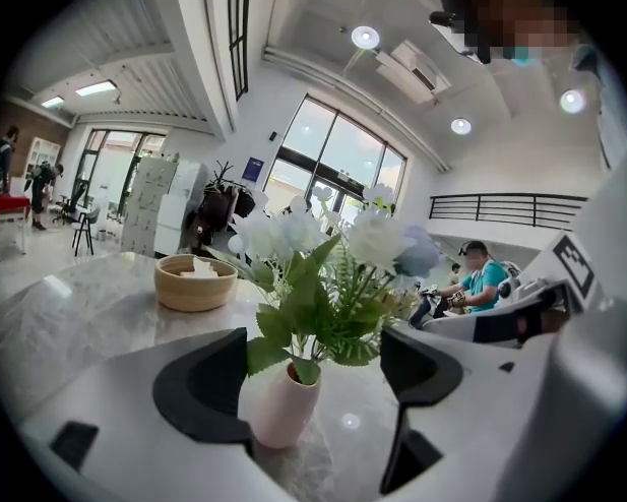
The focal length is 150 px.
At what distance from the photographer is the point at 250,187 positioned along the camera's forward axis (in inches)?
109.56

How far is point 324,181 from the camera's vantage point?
3.515 metres

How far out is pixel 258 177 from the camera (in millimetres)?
2817

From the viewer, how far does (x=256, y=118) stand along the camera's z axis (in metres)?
2.552

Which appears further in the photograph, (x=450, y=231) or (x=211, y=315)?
(x=450, y=231)

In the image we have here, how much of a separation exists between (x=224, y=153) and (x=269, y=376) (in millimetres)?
3565

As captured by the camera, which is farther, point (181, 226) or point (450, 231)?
point (450, 231)

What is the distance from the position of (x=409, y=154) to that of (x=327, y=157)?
9.126ft

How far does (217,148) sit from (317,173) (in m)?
2.227

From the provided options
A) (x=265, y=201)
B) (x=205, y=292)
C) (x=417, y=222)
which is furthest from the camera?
(x=417, y=222)

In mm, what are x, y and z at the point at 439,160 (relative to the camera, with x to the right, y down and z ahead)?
(4000, -2932, 3628)

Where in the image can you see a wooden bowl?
(196, 281)

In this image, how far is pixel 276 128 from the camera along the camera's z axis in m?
2.755

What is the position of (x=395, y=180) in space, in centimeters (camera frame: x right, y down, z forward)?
(252.4, -219.0, 414.0)

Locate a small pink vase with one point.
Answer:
(283, 402)

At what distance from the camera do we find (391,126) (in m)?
3.389

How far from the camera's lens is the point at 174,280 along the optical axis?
0.253m

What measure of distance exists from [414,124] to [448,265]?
203.07 inches

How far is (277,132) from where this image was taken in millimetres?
2783
